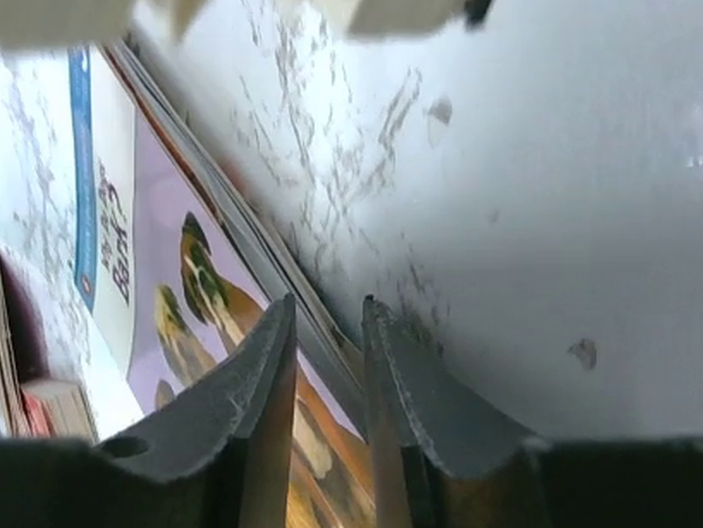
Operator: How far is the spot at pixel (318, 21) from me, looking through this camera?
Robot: Maybe 144 mm.
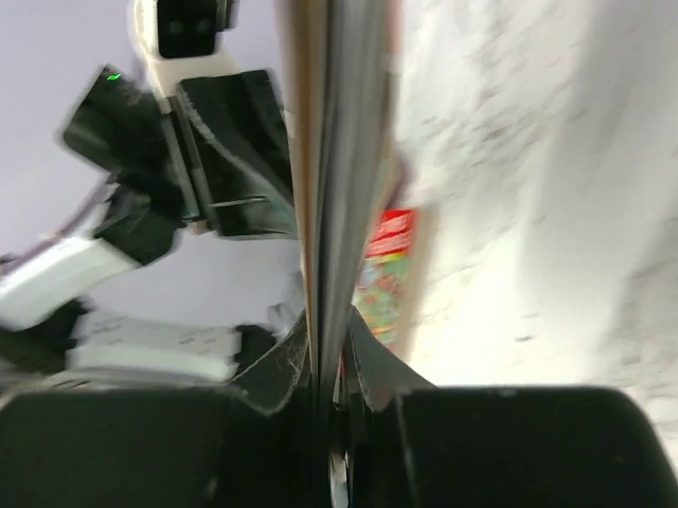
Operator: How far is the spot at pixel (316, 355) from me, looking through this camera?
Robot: Maybe 94 mm.
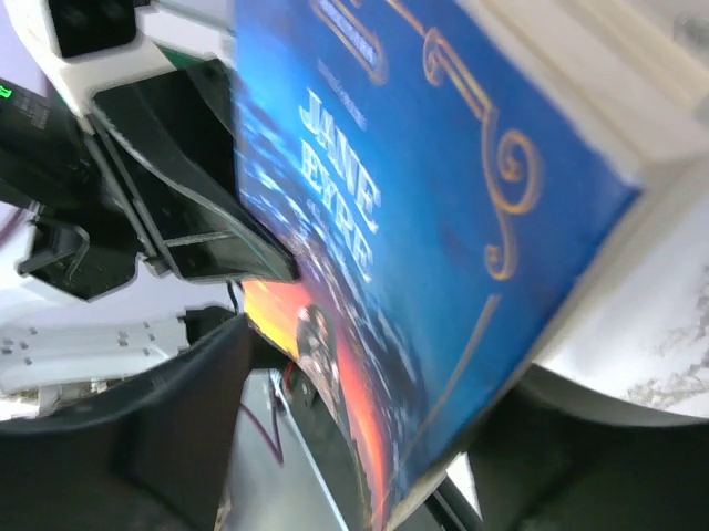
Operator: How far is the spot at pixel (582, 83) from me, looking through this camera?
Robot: Maybe 53 mm.
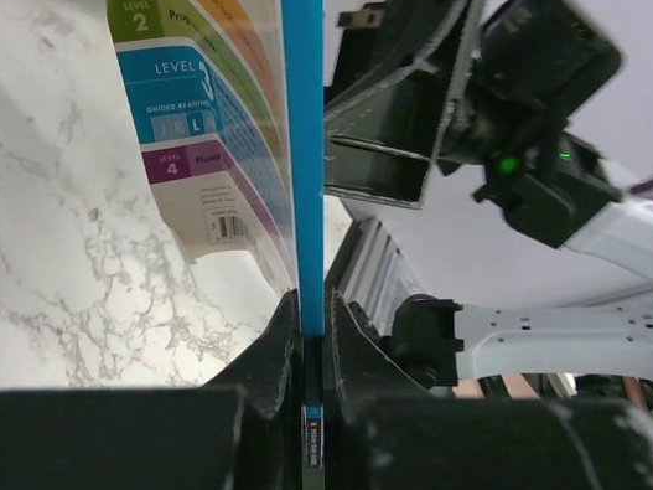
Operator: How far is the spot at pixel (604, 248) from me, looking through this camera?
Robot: Maybe 349 mm.
